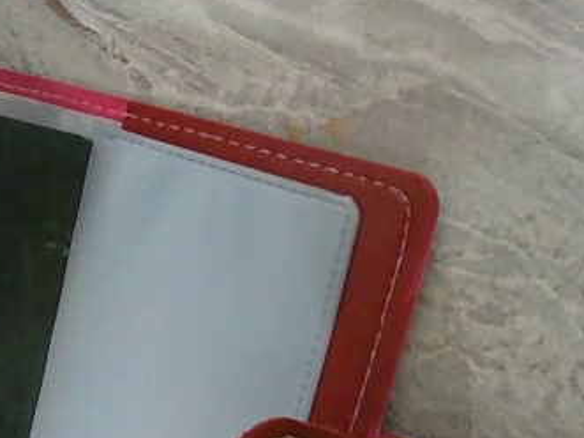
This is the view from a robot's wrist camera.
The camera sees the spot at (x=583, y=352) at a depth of 10.0cm.
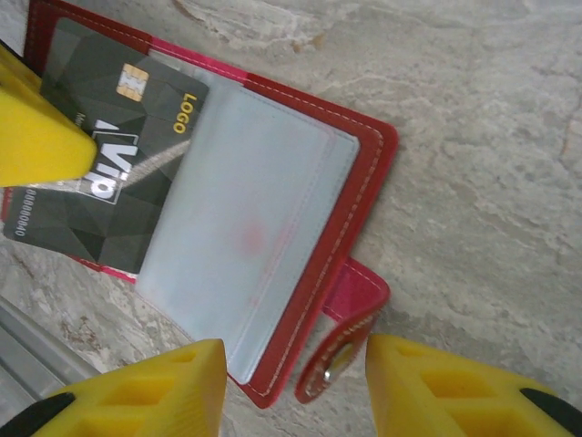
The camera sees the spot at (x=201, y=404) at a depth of 7.2cm.
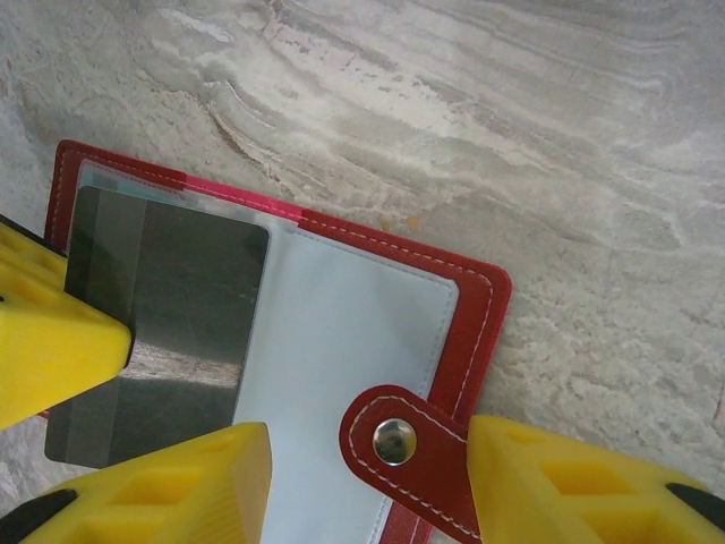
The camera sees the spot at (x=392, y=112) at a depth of 11.3cm.
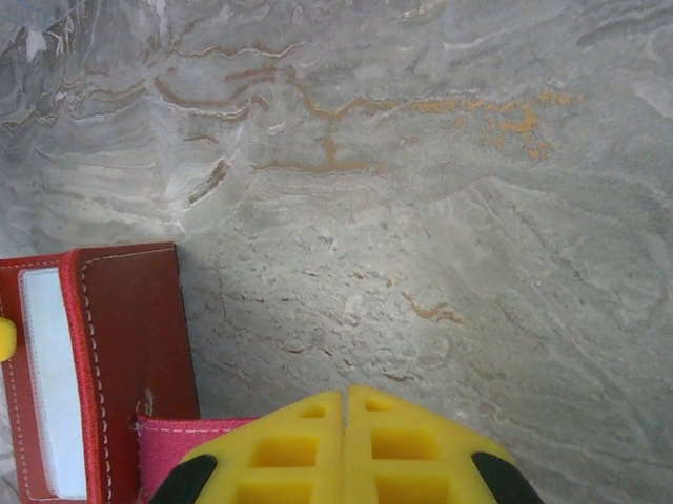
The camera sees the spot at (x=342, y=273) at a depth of 11.9cm.
